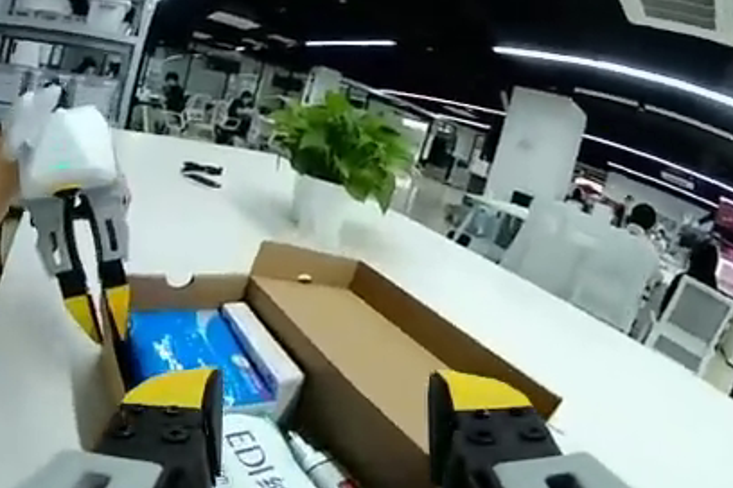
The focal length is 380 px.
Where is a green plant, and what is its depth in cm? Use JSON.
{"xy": [336, 142], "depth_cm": 83.3}
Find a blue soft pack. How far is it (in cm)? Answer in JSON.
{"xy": [167, 339], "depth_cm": 28.7}
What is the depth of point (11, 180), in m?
0.255
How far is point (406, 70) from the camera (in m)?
5.325
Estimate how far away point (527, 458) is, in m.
0.060
